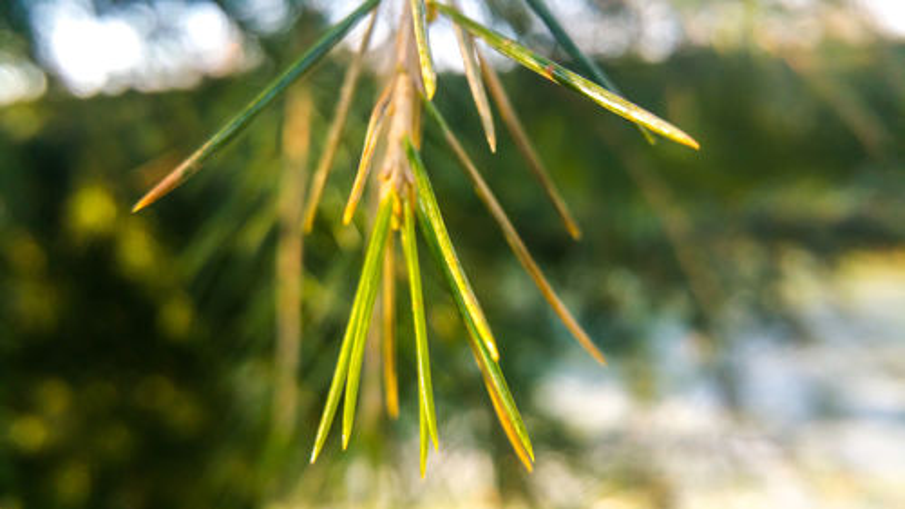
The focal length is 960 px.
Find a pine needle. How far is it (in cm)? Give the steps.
Pixel: (484, 359)
Opposite edges: (419, 207), (531, 468)
Span in the image = √((531 − 419)² + (468 − 207)²) = 284 px
Physical span ≈ 3.0 cm
Depth = focal length × physical span ÷ span in the image = 960 × 3.0 ÷ 284 = 10.1 cm
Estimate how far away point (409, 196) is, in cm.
11.0
